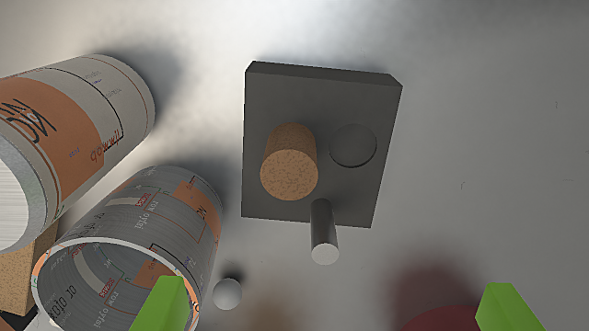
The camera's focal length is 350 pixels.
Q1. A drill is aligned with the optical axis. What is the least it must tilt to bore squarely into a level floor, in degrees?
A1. 26

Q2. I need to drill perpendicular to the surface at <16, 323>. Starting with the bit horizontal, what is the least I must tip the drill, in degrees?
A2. 0

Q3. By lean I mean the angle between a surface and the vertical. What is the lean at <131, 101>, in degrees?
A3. 0

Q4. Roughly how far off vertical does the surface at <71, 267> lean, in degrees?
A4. 2

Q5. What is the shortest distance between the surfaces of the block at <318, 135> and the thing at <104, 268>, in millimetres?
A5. 20

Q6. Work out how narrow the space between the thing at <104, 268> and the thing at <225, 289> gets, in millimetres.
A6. 31

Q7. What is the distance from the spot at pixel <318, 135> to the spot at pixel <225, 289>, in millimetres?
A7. 161

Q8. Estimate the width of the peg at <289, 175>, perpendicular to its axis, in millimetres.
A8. 30

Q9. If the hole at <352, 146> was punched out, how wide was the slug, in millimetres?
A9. 30

